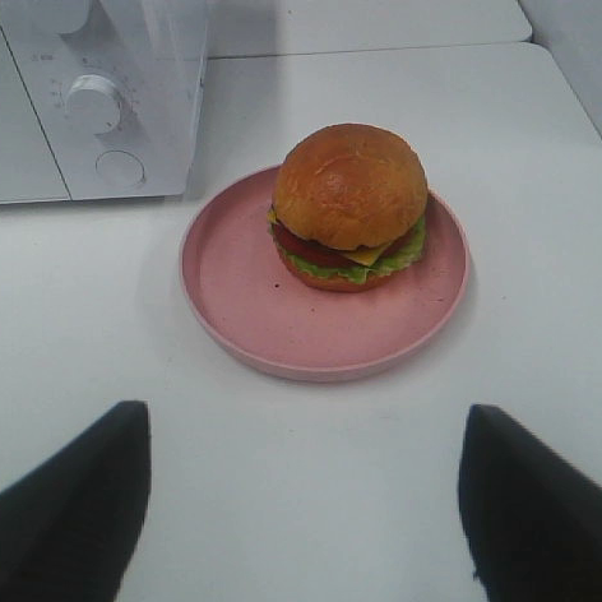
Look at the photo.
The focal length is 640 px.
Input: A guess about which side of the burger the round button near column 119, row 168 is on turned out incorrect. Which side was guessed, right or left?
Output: right
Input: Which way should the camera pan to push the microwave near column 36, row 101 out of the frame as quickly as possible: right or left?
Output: right
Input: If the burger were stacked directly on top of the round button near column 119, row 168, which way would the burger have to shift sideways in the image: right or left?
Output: left
